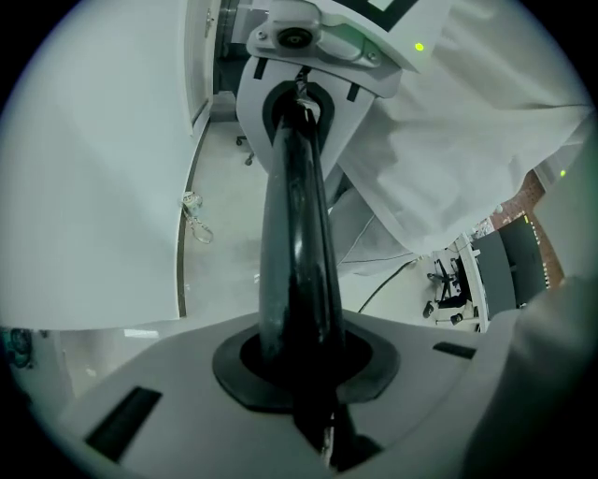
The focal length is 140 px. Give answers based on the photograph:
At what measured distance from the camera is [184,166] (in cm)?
86.6

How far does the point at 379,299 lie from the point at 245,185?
5.270ft

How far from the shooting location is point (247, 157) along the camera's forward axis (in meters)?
1.304

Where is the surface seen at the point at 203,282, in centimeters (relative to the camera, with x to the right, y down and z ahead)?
(-64.1, 29.1, 80.4)

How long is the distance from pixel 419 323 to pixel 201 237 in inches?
89.96

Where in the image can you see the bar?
(297,233)

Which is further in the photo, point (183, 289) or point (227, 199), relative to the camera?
point (227, 199)

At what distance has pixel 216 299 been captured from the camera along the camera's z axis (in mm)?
791

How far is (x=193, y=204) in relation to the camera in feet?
2.726

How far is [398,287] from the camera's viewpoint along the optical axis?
1274mm

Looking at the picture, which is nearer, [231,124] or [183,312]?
[183,312]

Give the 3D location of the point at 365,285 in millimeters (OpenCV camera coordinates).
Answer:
(582, 431, 1172)

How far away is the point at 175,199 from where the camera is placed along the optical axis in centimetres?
75.6

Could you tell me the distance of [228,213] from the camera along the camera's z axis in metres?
1.034

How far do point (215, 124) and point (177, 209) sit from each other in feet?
4.722

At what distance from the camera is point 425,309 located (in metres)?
1.258

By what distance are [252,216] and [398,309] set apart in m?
1.630
